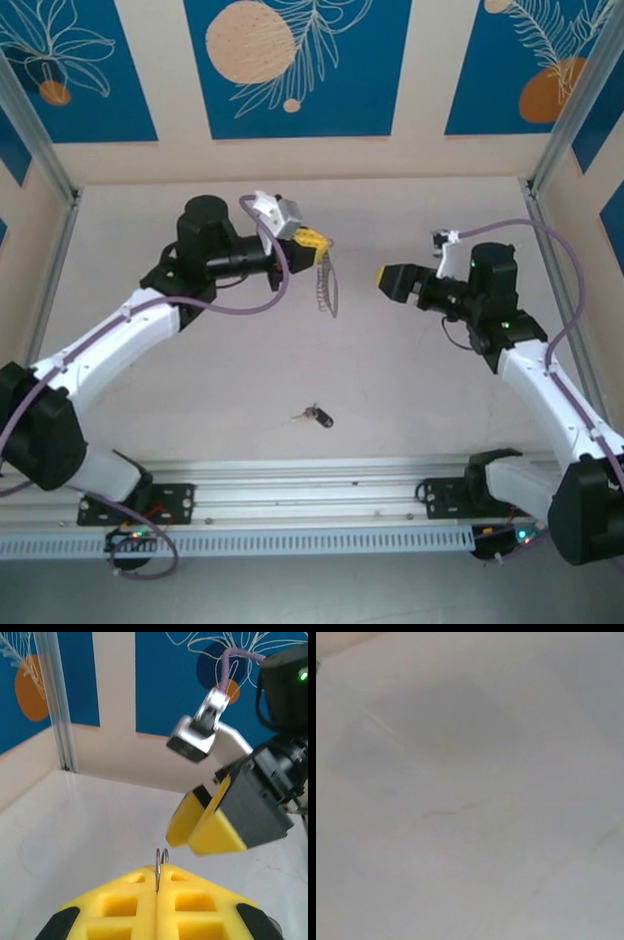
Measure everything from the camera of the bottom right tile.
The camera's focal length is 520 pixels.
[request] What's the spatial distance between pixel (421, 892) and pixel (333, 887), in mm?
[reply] It's about 130 mm.
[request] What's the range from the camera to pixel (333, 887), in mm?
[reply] 522 mm from the camera.
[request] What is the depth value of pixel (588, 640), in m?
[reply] Roughly 0.473 m from the viewpoint.
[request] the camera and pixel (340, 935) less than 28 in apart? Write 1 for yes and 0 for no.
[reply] 1
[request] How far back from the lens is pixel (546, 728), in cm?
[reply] Roughly 45.0 cm.
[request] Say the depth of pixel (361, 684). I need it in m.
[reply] The depth is 0.727 m.
